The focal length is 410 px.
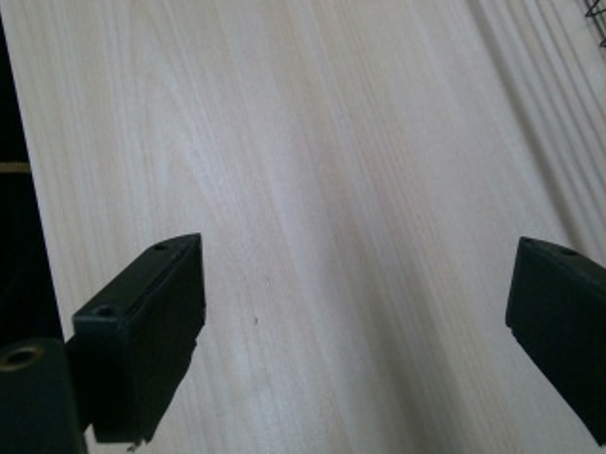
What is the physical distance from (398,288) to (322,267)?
1.19 inches

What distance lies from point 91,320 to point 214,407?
0.115 meters

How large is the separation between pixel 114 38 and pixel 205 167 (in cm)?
8.2

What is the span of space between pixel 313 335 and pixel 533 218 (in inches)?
3.68

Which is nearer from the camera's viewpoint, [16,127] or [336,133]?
[336,133]

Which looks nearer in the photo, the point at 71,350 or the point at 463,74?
the point at 71,350

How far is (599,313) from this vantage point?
0.221 feet

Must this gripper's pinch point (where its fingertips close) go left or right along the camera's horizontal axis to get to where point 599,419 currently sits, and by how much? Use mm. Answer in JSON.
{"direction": "right", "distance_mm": 38}

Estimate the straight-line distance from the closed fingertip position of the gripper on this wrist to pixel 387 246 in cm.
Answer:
5.1

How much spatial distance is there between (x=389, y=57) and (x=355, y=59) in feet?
0.046

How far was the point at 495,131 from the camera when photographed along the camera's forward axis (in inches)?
6.14

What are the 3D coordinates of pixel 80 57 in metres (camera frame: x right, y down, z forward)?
(-0.106, -0.081, 0.199)

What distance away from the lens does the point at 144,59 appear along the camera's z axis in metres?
0.192

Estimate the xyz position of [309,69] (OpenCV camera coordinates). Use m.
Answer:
(0.003, -0.067, 0.175)

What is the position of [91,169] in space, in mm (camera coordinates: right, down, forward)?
(-96, -26, 189)

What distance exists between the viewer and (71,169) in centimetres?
19.1

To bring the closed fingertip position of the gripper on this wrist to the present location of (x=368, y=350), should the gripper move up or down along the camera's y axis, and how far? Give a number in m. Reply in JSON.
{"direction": "down", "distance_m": 0.040}

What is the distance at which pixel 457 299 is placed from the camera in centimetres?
15.1

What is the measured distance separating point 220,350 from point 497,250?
11.4cm

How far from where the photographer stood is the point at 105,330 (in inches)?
2.48

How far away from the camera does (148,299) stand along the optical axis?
71mm

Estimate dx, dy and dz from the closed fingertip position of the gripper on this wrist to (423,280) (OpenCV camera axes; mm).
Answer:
(33, 14, 42)

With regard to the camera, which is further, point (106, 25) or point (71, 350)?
point (106, 25)

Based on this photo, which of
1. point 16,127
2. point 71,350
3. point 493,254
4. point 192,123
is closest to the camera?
point 71,350

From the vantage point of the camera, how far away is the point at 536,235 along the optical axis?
148 mm

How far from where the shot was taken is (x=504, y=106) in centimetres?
15.7

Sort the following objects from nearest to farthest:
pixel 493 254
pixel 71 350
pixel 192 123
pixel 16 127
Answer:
1. pixel 71 350
2. pixel 493 254
3. pixel 192 123
4. pixel 16 127
